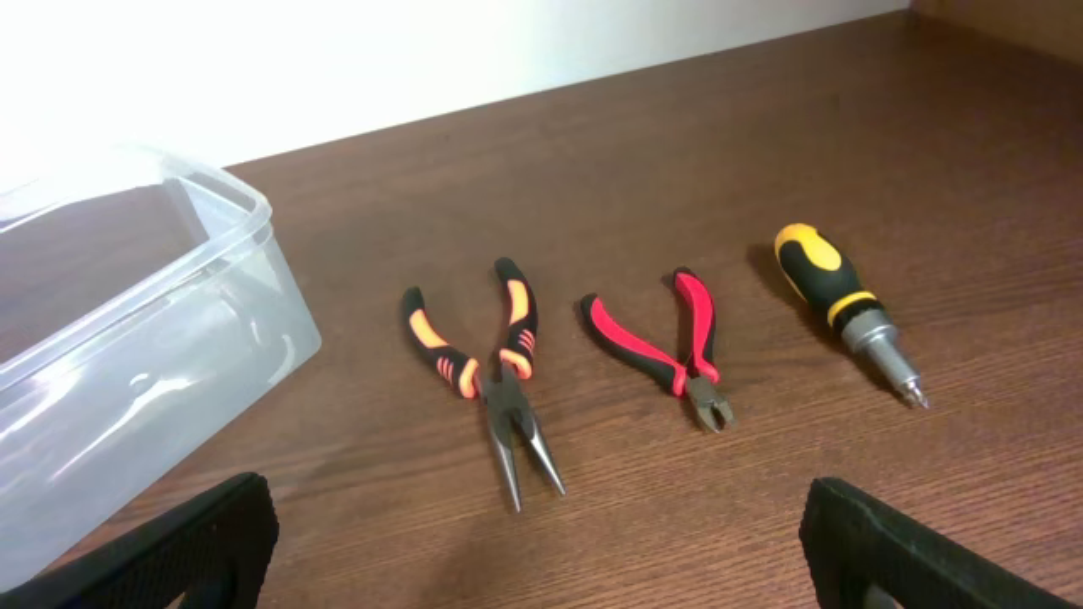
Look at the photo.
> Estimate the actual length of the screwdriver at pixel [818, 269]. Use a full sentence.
The span of the screwdriver at pixel [818, 269] along its longest direction is 10.7 cm.
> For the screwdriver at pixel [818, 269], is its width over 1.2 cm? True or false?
true
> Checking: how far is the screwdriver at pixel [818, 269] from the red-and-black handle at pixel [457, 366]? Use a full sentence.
The Euclidean distance from the screwdriver at pixel [818, 269] to the red-and-black handle at pixel [457, 366] measures 19.4 cm.
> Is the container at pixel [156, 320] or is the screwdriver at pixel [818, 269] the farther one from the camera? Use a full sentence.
As for the container at pixel [156, 320] and the screwdriver at pixel [818, 269], the farther away is the screwdriver.
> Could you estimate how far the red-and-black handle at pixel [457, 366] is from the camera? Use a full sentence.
Along the camera's viewing axis, the red-and-black handle at pixel [457, 366] is 28.4 cm out.
